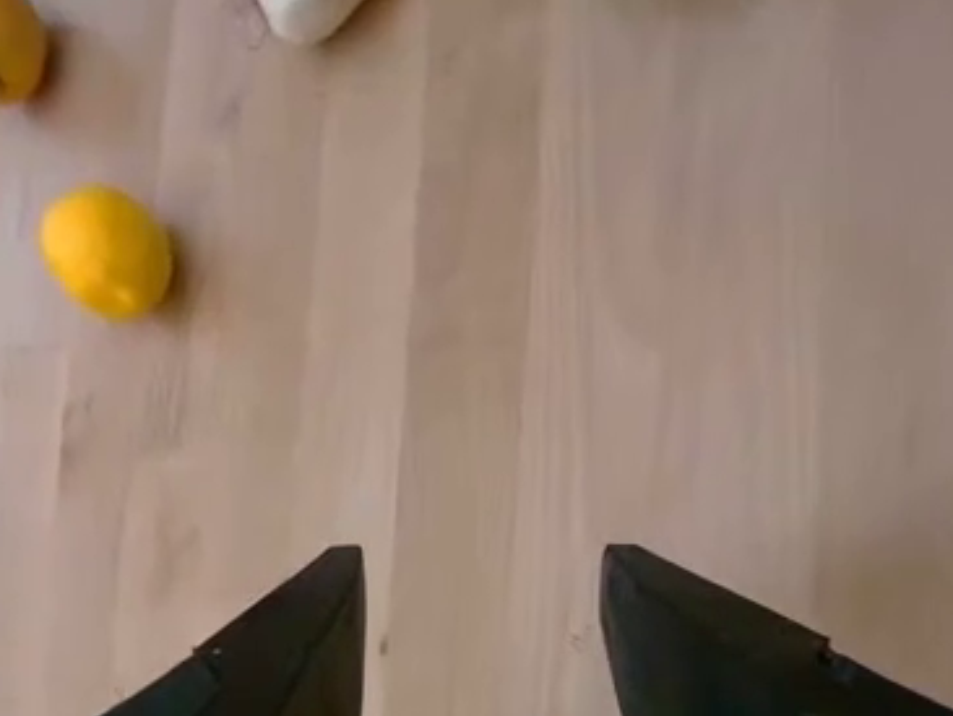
The physical width of the matt yellow lemon near <105, 248> comes out to 2.3 inches.
The depth of the matt yellow lemon near <105, 248> is 13.7 inches.
